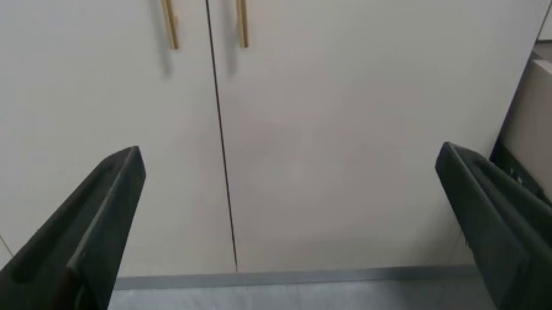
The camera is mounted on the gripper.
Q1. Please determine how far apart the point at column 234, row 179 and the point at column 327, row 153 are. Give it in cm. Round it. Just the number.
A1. 15

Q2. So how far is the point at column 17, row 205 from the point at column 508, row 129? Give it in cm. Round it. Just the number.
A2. 78

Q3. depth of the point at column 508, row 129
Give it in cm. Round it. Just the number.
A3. 62

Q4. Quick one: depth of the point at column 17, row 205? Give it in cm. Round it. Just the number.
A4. 62

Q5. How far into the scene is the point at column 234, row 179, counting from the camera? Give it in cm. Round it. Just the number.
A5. 63

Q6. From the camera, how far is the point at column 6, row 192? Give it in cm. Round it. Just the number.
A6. 60

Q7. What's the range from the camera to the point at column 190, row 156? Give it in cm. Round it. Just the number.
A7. 59

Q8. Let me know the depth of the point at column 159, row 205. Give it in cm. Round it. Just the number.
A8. 65

